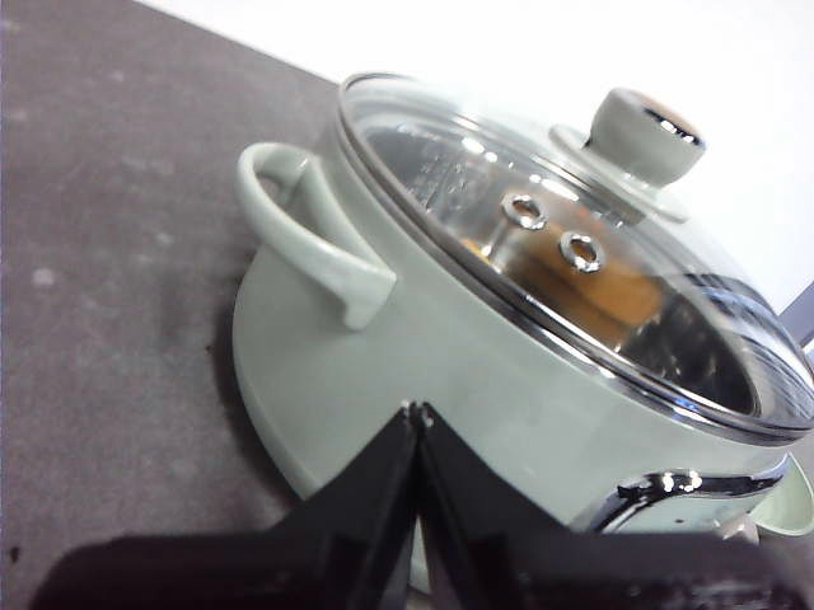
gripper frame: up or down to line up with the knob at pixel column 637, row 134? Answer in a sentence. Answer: In the gripper frame, the vertical direction toward the knob at pixel column 637, row 134 is up.
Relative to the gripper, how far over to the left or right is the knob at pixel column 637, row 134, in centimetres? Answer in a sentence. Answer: The lateral offset of the knob at pixel column 637, row 134 from the gripper fingertips is 8.7 centimetres to the right.
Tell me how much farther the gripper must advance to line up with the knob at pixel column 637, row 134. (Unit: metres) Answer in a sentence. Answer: Moving straight along its axis, the tool tip reaches the level of the knob at pixel column 637, row 134 after 0.123 metres.
